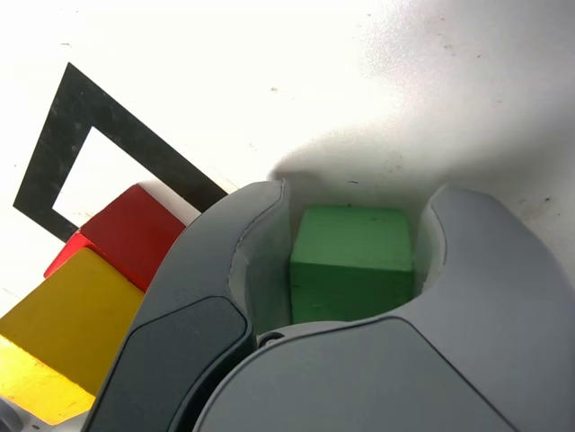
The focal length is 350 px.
The estimated distance from the surface at (455, 104) to the green cube located at (353, 261) is 64 mm.
From the camera, the surface at (309, 166) is more distant than the green cube located at (353, 261) by 29 mm.
Judging by eye, the surface at (455, 104) is 118 mm from the camera.
From the lens, the surface at (319, 101) is about 127 mm away.
